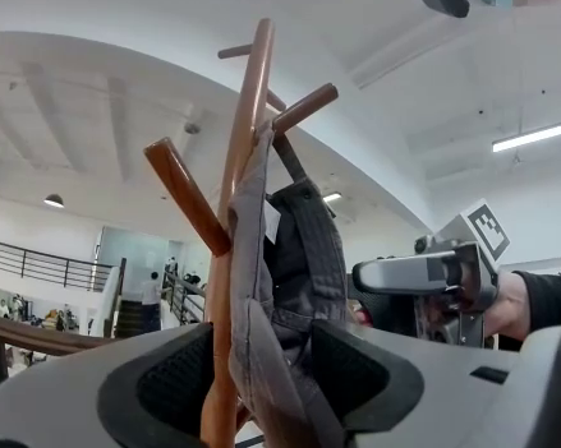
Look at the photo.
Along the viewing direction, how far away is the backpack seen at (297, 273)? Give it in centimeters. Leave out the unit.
15.6
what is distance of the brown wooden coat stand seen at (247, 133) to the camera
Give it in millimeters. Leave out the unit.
161
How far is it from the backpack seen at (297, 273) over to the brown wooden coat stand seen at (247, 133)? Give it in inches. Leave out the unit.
5.1
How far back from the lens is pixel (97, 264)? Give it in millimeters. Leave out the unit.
4030
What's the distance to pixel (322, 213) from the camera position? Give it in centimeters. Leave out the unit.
16.0
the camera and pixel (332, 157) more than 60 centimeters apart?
yes
